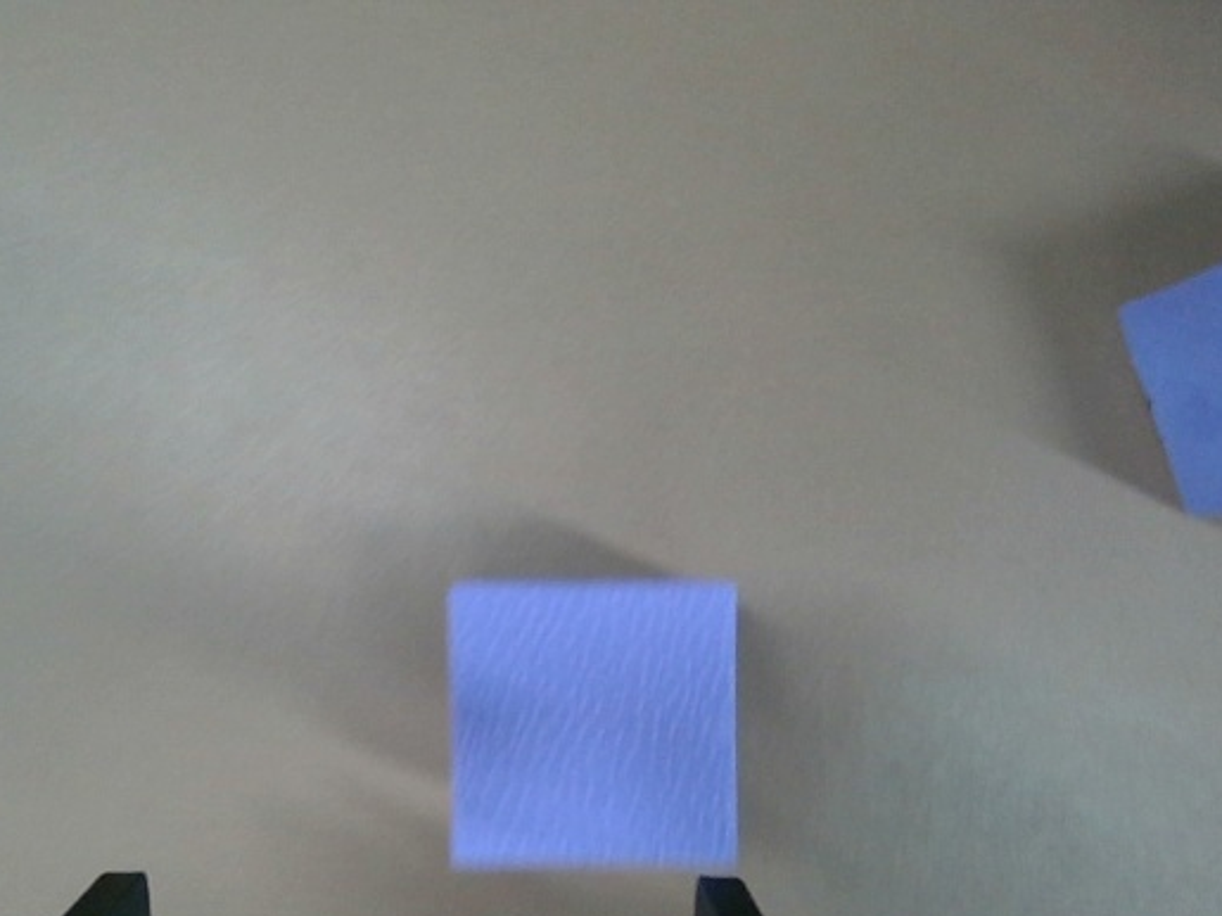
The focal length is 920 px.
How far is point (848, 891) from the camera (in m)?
0.25
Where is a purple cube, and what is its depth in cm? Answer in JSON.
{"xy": [594, 724], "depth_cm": 19.5}
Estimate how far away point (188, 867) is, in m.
0.26
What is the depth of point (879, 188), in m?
0.25
